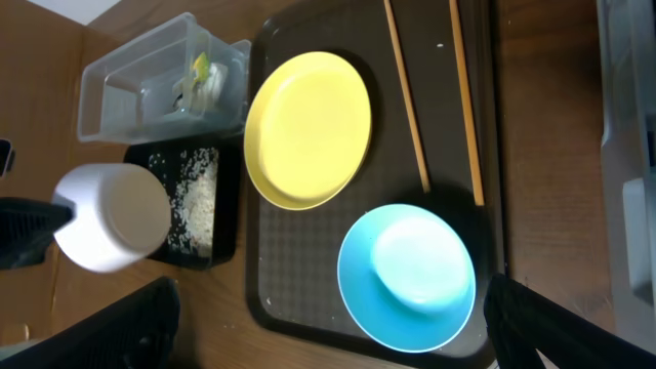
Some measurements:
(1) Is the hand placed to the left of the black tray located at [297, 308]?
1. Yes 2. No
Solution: 2
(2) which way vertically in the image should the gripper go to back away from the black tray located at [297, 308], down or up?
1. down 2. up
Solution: 2
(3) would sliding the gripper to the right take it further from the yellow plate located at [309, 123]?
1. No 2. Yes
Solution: 2
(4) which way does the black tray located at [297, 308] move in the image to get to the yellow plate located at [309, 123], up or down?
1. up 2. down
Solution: 1
